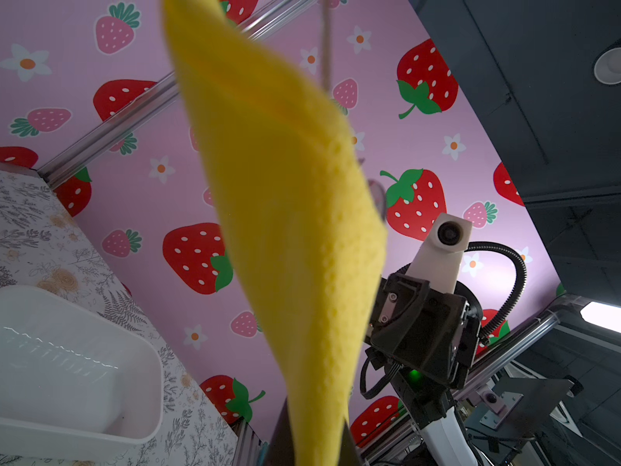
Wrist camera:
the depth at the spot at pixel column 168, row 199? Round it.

65 cm

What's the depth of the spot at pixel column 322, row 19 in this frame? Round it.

65 cm

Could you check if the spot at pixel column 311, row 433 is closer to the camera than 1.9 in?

no

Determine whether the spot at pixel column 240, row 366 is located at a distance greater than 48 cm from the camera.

yes

